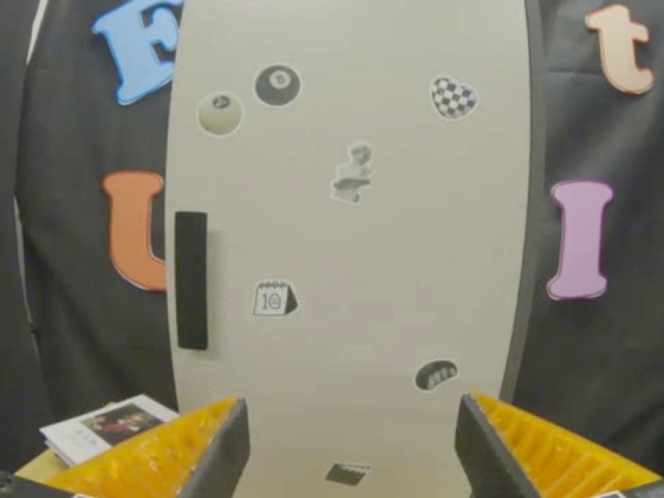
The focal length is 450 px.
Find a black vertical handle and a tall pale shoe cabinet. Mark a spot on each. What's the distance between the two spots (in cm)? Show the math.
Black vertical handle: at (190, 280), depth: about 44.6 cm
Tall pale shoe cabinet: at (356, 278), depth: about 45.4 cm
Gap in the image plane: about 17.0 cm
Depth gap = 45.4 - 44.6 = 0.8 cm
Straight-line distance = sqrt(gap in the image plane^2 + depth gap^2) = sqrt(17.0^2 + 0.8^2) = 17.0 cm
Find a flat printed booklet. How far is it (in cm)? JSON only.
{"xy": [110, 426], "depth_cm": 70.6}
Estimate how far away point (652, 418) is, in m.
0.988
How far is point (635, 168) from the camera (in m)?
0.928
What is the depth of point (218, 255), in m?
0.454
